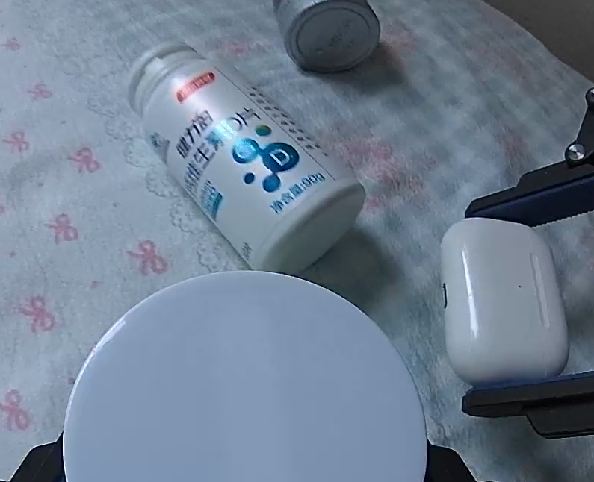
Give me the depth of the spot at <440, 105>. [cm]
About 23.3 cm.

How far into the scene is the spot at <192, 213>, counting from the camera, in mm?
Maybe 174 mm.

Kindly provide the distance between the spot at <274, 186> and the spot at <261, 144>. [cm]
Looks like 1.6 cm.

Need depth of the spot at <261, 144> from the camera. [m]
Looks like 0.142 m.

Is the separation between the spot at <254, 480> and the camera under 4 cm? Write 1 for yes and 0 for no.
0

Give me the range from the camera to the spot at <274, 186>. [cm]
13.7 cm from the camera.

